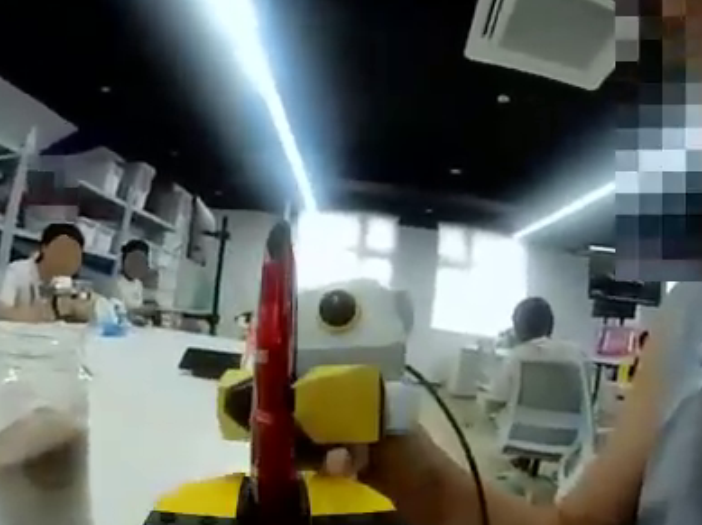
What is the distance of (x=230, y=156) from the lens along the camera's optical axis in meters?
4.109

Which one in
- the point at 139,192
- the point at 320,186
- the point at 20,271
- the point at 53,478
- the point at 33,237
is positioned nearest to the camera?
the point at 53,478

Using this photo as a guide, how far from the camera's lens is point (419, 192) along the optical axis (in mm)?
4741

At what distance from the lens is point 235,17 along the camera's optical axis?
5.914 feet

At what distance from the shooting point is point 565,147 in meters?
3.061

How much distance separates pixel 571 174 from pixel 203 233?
3631 millimetres

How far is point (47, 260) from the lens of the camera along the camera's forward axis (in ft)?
4.166

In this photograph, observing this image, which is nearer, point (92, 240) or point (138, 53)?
point (138, 53)

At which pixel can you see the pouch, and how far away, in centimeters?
(275, 405), 9.3 centimeters

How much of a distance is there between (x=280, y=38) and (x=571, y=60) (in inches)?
72.42

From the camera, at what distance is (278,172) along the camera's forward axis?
178.98 inches

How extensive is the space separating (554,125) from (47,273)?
11.918 feet

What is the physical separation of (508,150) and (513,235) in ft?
6.638

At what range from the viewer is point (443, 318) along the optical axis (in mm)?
4896

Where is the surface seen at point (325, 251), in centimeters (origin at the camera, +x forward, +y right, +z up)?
(514.1, -34.0, 14.7)

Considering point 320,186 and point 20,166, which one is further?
point 320,186

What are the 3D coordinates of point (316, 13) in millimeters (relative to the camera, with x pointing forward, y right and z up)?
(1959, -139, 1520)

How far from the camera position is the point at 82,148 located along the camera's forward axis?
3081mm
